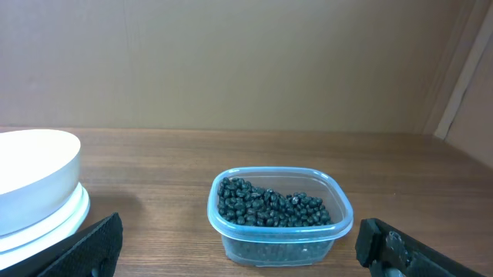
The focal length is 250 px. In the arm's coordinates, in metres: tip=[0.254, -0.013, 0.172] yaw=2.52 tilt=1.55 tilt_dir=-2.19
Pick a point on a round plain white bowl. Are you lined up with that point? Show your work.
Round plain white bowl: pixel (40, 161)
Going straight down, the gripper lands: below the picture
Offset right in the picture ≈ -0.291 m
Offset up in the picture ≈ 0.232 m
Picture right, in the arm's axes = (cos(yaw), sin(yaw)) = (cos(2.52), sin(2.52)) = (-0.813, 0.582)
Picture up, in the arm's axes = (-sin(yaw), cos(yaw)) = (-0.582, -0.813)
Move = offset right × picture right + offset up × picture up = -0.291 × (-0.813, 0.582) + 0.232 × (-0.582, -0.813) = (0.102, -0.358) m
New position = tip + move = (0.254, -0.013) + (0.102, -0.358) = (0.356, -0.371) m
Length of the move = √(0.102² + (-0.358)²) = 0.372 m
Lined up (within 0.02 m)? 0.372 ≥ 0.02, so no
